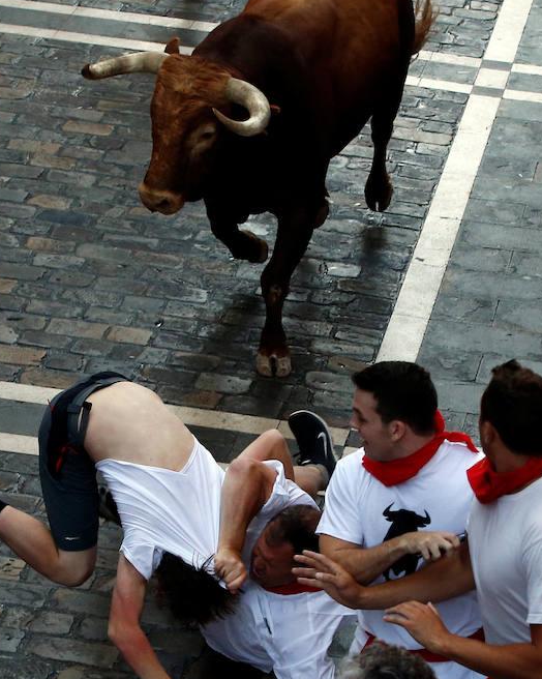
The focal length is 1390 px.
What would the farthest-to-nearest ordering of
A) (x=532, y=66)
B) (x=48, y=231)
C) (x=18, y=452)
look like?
(x=532, y=66)
(x=48, y=231)
(x=18, y=452)

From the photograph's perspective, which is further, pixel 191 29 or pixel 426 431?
pixel 191 29

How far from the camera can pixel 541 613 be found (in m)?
4.74

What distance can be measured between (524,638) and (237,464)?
1746 mm

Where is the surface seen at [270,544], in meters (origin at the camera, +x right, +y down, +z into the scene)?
(0.00, 0.89, 6.04)

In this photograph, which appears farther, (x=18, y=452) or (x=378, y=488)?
(x=18, y=452)

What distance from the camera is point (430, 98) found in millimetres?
11323

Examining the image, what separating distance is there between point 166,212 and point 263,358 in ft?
3.87

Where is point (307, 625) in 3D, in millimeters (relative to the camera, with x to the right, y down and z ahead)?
(162, 1260, 6132)

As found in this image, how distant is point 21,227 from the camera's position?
9.79m

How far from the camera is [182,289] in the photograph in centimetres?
926

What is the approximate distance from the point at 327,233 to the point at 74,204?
1843 mm

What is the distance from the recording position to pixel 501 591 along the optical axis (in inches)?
196

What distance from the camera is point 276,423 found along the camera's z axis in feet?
26.8

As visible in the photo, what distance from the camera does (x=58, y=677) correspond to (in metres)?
6.47

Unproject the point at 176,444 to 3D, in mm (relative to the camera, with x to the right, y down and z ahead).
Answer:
(-432, 479, 6339)

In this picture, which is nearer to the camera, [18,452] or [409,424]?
[409,424]

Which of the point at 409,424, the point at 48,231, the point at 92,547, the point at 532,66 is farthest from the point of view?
the point at 532,66

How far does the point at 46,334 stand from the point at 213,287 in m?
1.21

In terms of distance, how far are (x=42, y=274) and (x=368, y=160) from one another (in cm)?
282

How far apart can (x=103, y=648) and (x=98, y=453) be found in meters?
1.03

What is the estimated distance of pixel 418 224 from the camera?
9.93 meters

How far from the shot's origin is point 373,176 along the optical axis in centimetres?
980
